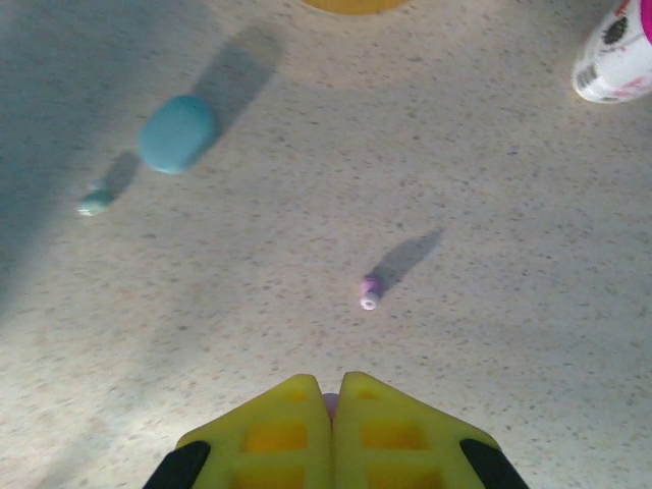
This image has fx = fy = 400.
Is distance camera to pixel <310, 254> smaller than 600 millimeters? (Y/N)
Y
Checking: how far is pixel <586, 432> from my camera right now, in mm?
292 millimeters
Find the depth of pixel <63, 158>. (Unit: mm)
307 millimeters
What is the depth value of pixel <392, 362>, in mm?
297 millimeters
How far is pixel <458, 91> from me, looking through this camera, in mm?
303 millimeters
